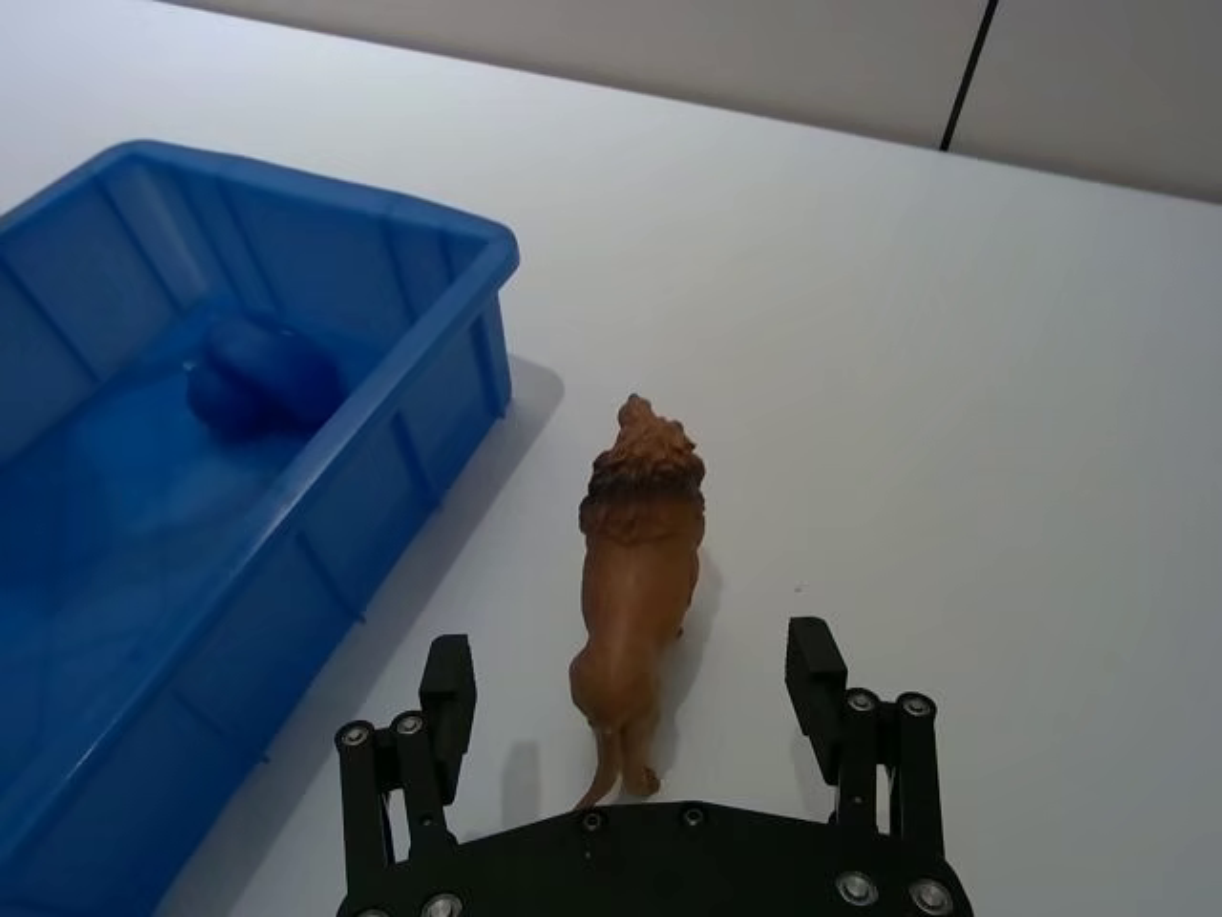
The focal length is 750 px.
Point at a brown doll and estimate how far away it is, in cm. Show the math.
Position in the image: (642, 507)
Opposite edges: (624, 787), (649, 403)
Size in pixels = √((649 − 624)² + (787 − 403)²) = 385 px
Physical size ≈ 10.0 cm
Distance = focal length × physical size ÷ size in pixels = 750 × 10.0 ÷ 385 = 19.5 cm
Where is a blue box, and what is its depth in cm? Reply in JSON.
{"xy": [163, 230], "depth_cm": 30.4}
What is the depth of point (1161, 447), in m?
0.275
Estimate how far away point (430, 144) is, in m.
0.419
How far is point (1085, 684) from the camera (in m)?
0.221
